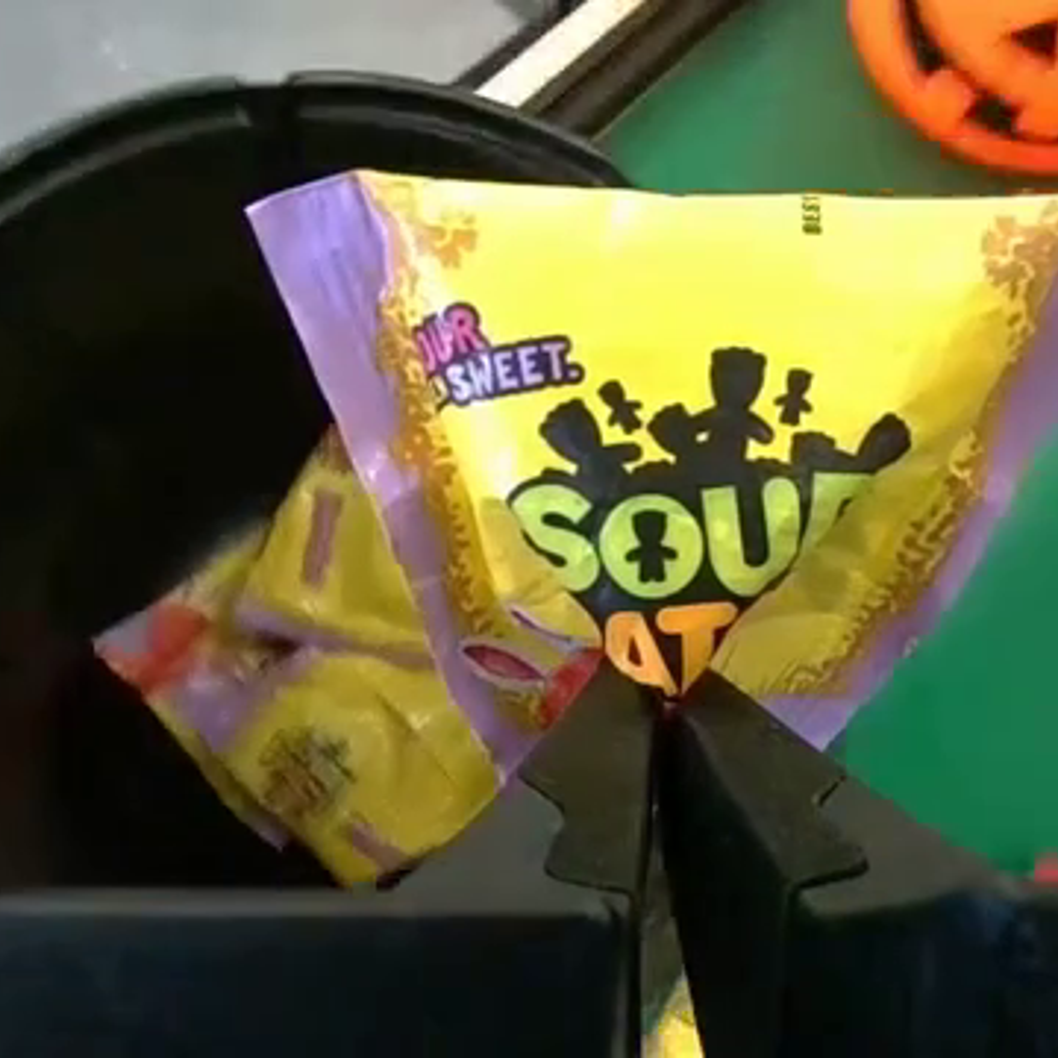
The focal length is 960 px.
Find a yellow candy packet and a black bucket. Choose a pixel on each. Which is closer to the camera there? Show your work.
Yellow candy packet: at (697, 407), depth ≈ 9.7 cm
Black bucket: at (45, 412), depth ≈ 20.4 cm
Depths: 9.7 < 20.4
Closer to the camera: yellow candy packet
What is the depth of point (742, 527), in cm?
9.9
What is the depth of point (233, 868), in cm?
23.9
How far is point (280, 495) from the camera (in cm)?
27.0
